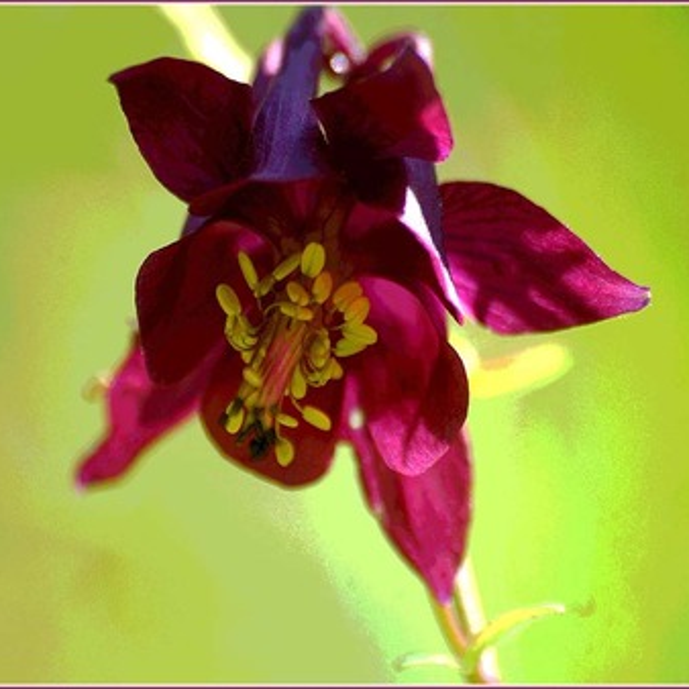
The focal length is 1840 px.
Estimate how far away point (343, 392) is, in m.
0.158
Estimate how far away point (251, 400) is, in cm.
14.9
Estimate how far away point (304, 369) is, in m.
0.152
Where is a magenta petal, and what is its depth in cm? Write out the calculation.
Location: (526, 263)
Opposite edges: (443, 215), (634, 310)
Size in the image = sqrt((634 - 443)^2 + (310 - 215)^2) = 213 px
Real size: about 1.7 cm
Distance = focal length * real size / size in the image = 1840 * 1.7 / 213 = 14.7 cm
